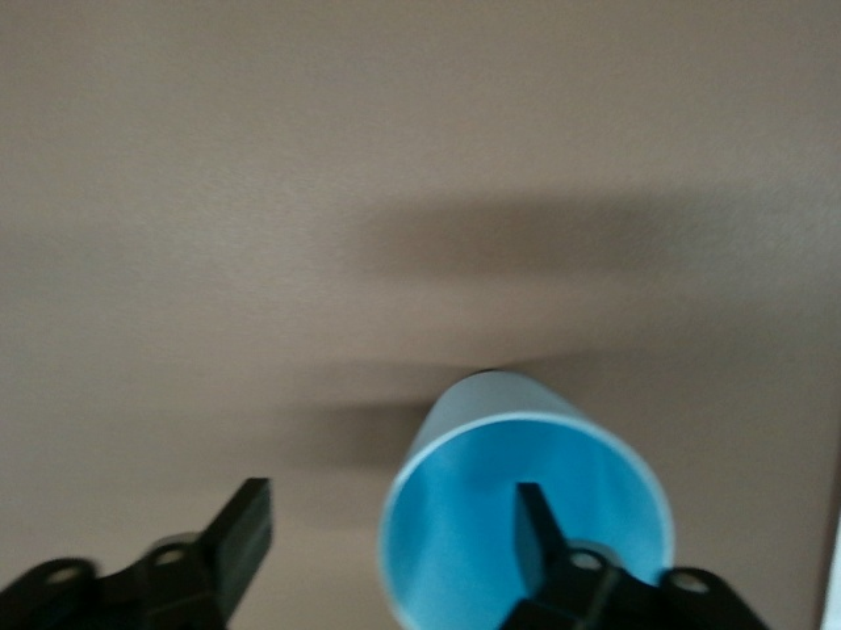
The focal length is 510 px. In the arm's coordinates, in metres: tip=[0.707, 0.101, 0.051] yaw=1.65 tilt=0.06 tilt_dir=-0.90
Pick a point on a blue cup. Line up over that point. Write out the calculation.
Blue cup: pixel (497, 432)
Spot straight below the gripper: (392, 513)
Error right in the picture ~ 0.039 m
Error up in the picture ~ 0.009 m
Picture right, in the arm's axes = (cos(yaw), sin(yaw)) = (cos(1.65), sin(1.65)) = (-0.079, 0.997)
Picture up, in the arm's axes = (-sin(yaw), cos(yaw)) = (-0.997, -0.079)
Move = error right * picture right + error up * picture up = 0.039 * (-0.079, 0.997) + 0.009 * (-0.997, -0.079) = (-0.012, 0.038) m
New position = tip + move = (0.707, 0.101) + (-0.012, 0.038) = (0.695, 0.139) m
Distance to move = sqrt((-0.012)**2 + 0.038**2) = 0.040 m
Lined up already (within 0.02 m)? 0.040 >= 0.02, so no
